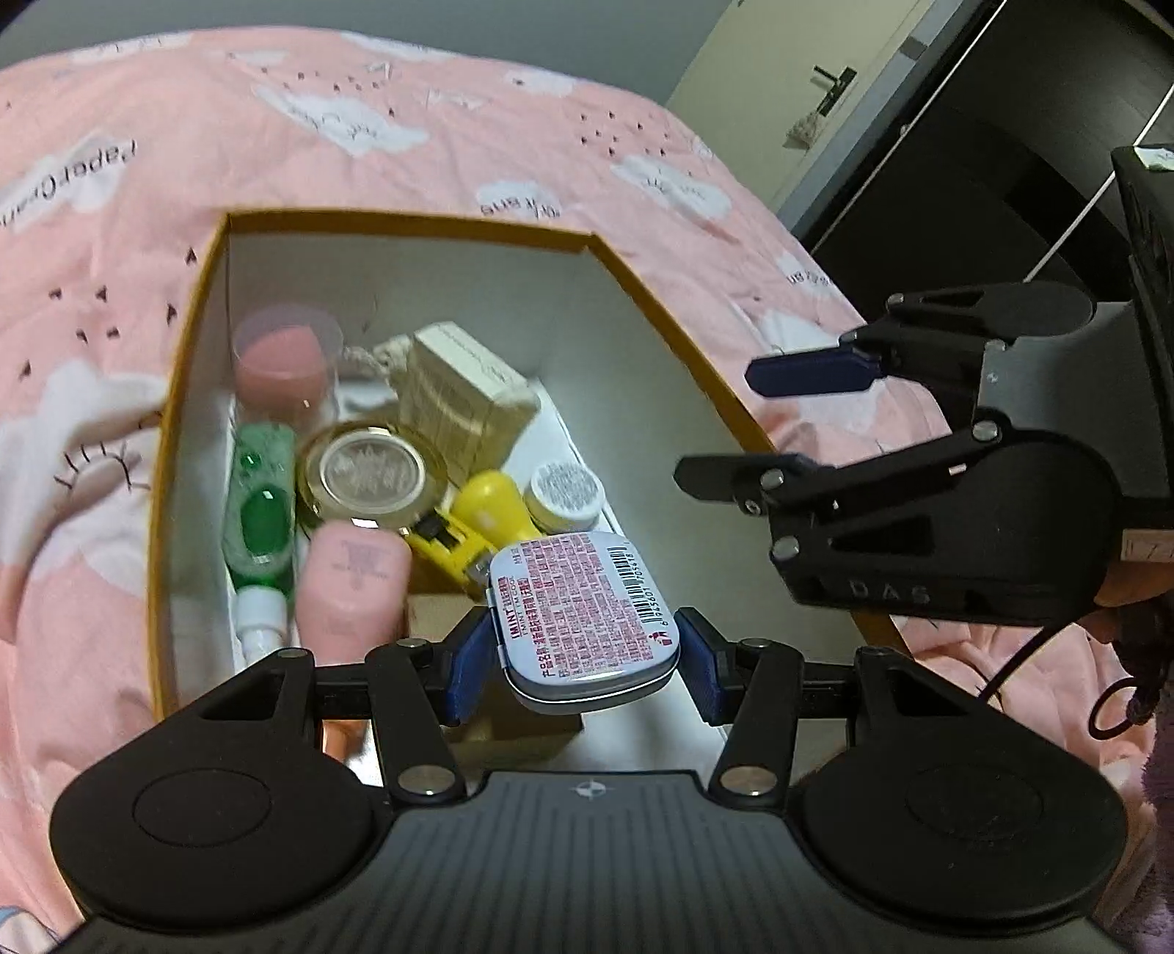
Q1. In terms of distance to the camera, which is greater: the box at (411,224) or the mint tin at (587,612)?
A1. box

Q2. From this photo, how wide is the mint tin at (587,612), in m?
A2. 0.04

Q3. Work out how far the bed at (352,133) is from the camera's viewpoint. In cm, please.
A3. 51

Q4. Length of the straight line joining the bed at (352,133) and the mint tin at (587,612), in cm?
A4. 66

